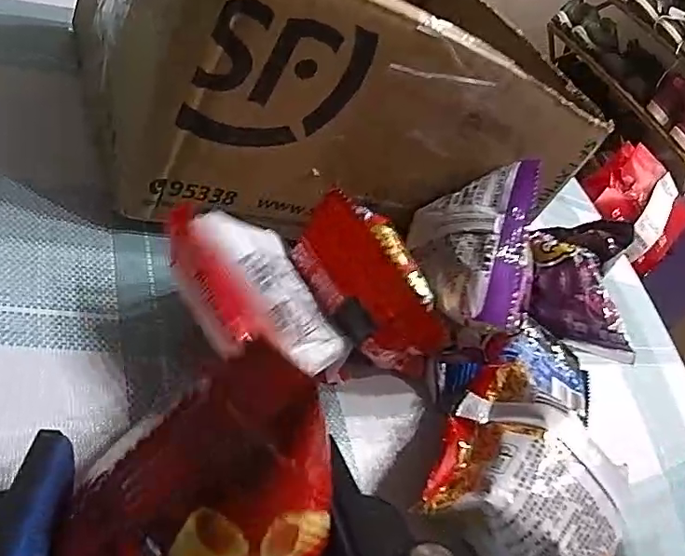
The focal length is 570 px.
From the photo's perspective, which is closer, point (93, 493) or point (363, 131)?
point (93, 493)

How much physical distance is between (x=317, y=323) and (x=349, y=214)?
0.034 m

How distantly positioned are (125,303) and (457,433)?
0.383 feet

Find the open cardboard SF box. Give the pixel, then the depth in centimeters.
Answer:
(294, 88), 16.5 centimeters

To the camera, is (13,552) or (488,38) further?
(488,38)

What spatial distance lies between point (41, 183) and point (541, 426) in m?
0.191

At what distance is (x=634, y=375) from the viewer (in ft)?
1.121

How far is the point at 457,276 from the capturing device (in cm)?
18.7

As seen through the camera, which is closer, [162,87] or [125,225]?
[162,87]

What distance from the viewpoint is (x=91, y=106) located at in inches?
8.34

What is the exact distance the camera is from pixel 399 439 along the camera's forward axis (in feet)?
0.656

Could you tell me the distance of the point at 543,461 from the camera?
16.4cm

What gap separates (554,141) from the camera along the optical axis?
22.5 centimetres

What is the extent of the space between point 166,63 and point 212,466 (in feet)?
0.377

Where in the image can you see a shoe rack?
(677, 22)

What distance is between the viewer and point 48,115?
209 millimetres

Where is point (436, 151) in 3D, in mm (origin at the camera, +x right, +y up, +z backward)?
(36, 46, -207)

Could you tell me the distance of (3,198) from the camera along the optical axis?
0.562 feet

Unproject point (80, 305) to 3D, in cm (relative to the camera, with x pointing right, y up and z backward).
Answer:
(-8.0, -0.8, -16.3)
